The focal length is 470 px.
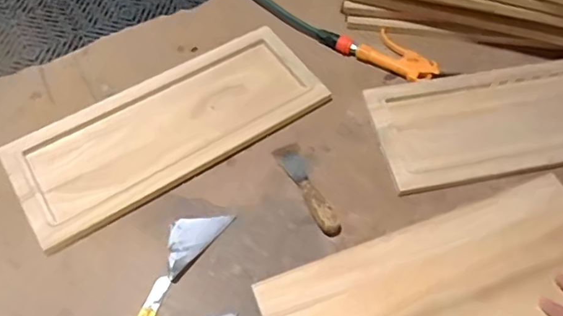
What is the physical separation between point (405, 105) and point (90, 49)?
51.7 cm

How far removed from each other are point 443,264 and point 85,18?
1900 mm

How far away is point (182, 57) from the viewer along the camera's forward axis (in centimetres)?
80.6

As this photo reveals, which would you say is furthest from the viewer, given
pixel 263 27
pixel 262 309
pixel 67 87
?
pixel 263 27

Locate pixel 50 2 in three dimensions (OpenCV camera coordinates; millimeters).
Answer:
(-1012, -680, 2041)

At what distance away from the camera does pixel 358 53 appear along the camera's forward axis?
0.78 metres

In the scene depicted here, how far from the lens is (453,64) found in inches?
33.51

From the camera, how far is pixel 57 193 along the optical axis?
0.62m

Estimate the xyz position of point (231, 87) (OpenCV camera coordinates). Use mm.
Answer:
(-79, -110, 736)

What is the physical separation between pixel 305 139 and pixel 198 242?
226mm

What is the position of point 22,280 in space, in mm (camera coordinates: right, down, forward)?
(-318, 150, 575)

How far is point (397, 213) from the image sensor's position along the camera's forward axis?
65.1 cm

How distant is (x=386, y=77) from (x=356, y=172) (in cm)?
18.8

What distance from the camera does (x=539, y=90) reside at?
0.73m

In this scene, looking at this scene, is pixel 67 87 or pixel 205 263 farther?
pixel 67 87

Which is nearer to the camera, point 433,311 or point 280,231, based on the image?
point 433,311

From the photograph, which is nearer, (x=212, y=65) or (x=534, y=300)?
(x=534, y=300)

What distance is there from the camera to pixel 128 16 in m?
2.01

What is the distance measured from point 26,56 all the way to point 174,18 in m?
1.31

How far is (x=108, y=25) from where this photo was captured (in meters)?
1.99

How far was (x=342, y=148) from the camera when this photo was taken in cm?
70.4

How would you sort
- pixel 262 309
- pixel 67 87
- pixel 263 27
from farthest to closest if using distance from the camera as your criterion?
pixel 263 27
pixel 67 87
pixel 262 309

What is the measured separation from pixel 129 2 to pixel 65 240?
1.70 m
